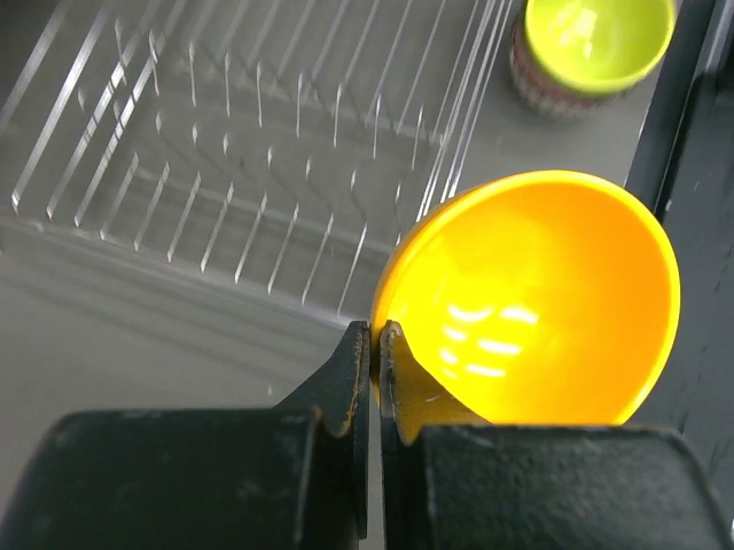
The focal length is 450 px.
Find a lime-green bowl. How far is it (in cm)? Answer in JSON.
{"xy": [598, 46], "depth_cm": 37.7}
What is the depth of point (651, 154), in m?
0.425
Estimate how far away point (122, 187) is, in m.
0.406
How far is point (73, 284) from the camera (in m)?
0.389
